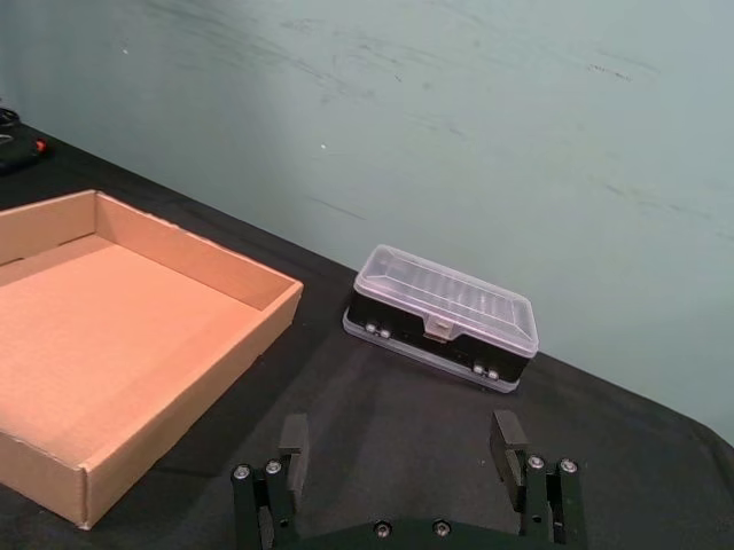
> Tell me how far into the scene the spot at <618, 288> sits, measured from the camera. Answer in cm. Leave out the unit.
64.9
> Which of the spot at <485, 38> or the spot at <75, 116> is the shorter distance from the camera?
spot at <485, 38>
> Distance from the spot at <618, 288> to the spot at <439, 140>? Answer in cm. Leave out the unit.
33.6
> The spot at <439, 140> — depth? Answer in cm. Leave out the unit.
65.9
